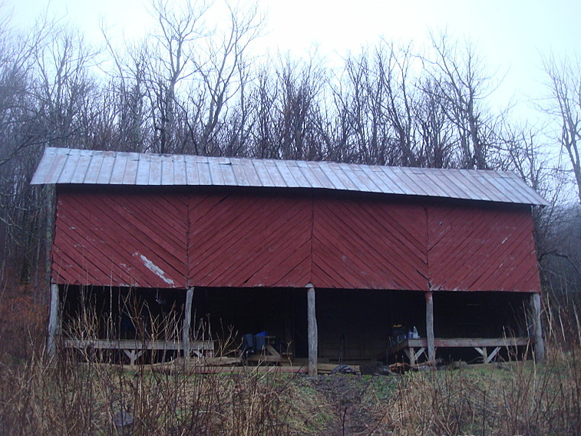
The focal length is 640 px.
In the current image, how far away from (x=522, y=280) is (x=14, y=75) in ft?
55.8

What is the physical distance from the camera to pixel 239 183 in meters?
15.5

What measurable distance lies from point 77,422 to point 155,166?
37.1 ft

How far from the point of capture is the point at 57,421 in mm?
5583

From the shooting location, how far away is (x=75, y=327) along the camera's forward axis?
6185 mm

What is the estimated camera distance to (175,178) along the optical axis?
15.5 meters

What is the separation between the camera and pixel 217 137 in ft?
105

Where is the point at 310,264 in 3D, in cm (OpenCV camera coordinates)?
(49, 114, 1569)

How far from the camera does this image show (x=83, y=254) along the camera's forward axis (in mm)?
14669

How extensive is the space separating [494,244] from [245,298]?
7.07 metres

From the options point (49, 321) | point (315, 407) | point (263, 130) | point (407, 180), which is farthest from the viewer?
point (263, 130)

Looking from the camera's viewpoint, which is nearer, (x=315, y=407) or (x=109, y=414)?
(x=109, y=414)

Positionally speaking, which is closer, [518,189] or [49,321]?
[49,321]

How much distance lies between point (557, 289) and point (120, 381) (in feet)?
75.9

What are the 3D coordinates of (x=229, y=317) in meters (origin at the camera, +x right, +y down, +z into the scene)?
(-1.73, 2.83, 18.24)

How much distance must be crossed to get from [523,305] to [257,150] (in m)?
17.9

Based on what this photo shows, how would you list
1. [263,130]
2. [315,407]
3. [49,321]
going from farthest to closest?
[263,130]
[49,321]
[315,407]

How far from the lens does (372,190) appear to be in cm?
1599

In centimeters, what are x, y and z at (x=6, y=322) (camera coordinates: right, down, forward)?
(-515, 190, 1162)

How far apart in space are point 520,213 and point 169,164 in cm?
950

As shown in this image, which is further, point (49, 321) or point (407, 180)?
point (407, 180)

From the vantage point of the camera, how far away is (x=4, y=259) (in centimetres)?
2450

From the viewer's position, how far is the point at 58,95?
1195 inches
